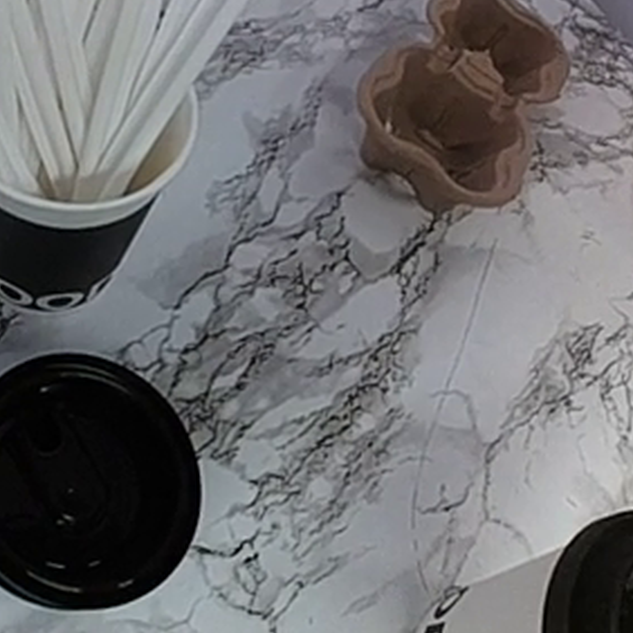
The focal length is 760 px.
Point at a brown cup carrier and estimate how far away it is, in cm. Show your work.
Location: (443, 104)
Edge pixels: (397, 50), (530, 146)
Size in the image = sqrt((530 - 397)**2 + (146 - 50)**2) = 164 px
Real size ~ 9.6 cm
Distance from the camera = focal length * real size / size in the image = 760 * 9.6 / 164 = 44.5 cm
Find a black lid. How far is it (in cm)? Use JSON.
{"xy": [72, 474], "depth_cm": 26.1}
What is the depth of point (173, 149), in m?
0.25
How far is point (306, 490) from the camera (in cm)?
32.8
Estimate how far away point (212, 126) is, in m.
0.40
